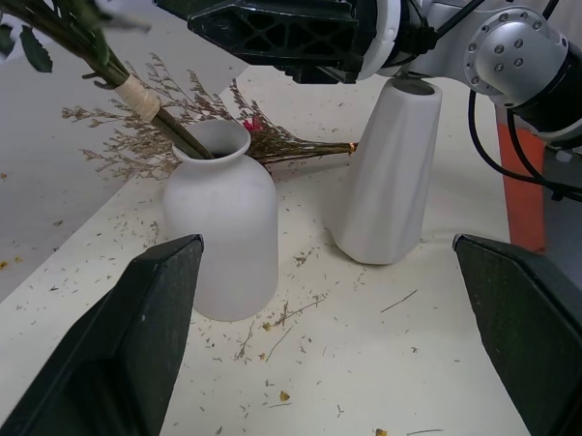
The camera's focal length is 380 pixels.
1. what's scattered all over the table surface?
small dried plant bits
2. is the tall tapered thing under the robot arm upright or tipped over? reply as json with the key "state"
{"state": "upright"}
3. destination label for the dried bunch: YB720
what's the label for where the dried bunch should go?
YB720
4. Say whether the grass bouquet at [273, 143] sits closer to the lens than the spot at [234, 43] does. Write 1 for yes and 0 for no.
0
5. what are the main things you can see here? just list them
two white vases, dried flowers, leafy stems, a robot arm, gripper fingers, a white table
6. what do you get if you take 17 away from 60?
60 minus 17 is 43.
